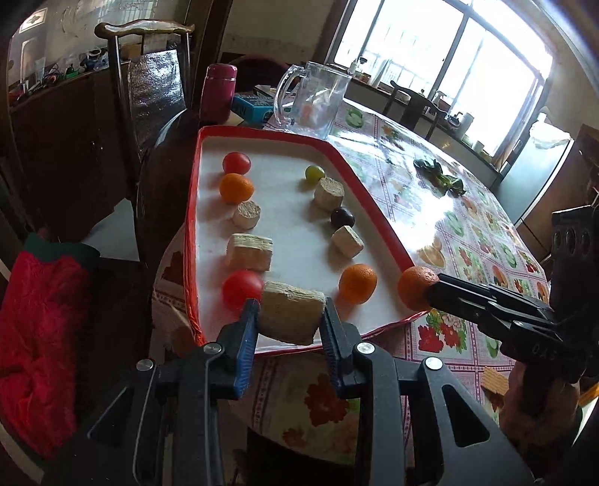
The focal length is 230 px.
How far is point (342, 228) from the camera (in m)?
0.222
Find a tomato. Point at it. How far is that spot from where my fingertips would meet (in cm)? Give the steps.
Where the fingertips would meet: at (287, 305), depth ≈ 13.1 cm
Tomato: at (236, 162), depth ≈ 24.9 cm
Ahead = object depth − fingertip depth = 24.9 − 13.1 = 11.8 cm
Right of the fingertips ≈ -5.9 cm
Down from the fingertips ≈ -13.0 cm
Distance = √(ahead² + right² + down²) = √(11.8² + (-5.9)² + (-13.0)²) = 18.5 cm
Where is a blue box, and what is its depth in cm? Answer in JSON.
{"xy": [254, 108], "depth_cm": 37.6}
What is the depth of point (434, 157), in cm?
55.6
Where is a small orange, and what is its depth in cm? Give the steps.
Location: (358, 279)
Edges: (348, 301), (366, 265)
Size in pixels = √((366 − 348)² + (301 − 265)²) = 40 px
Physical size ≈ 3.3 cm
Depth = focal length × physical size / size in pixels = 230 × 3.3 / 40 = 19.0 cm
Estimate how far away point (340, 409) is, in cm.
13.7
